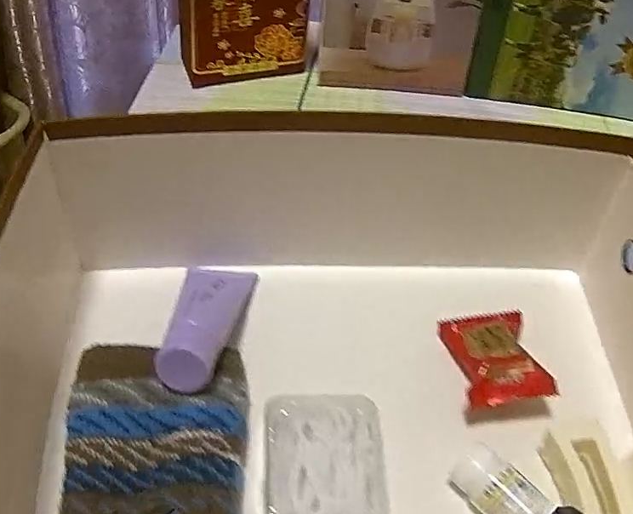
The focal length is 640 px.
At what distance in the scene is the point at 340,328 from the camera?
37.0 cm

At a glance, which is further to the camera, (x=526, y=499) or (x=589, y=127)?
(x=589, y=127)

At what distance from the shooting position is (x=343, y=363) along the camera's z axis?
352 millimetres

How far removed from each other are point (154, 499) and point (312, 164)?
0.623 feet

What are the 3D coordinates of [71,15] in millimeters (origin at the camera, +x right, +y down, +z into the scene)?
(-601, -609, 1406)

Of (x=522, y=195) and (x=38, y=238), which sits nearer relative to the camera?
(x=38, y=238)

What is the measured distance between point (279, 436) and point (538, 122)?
0.397m

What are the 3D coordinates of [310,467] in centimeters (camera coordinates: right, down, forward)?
(-0.3, 9.7, 28.2)

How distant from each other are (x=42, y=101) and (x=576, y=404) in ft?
5.037

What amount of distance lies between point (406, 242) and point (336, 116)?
0.332 ft

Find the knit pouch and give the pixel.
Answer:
(156,451)

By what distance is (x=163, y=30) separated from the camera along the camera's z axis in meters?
1.497

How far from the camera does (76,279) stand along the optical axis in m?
0.377

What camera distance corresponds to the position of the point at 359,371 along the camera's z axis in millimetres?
350

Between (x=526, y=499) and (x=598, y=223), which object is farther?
(x=598, y=223)

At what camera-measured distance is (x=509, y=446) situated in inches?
12.53

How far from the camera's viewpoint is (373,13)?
50.8 cm

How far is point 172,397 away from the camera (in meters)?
0.303

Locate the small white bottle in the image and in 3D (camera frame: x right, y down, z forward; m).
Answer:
(497,497), at (0.085, 0.112, 0.274)
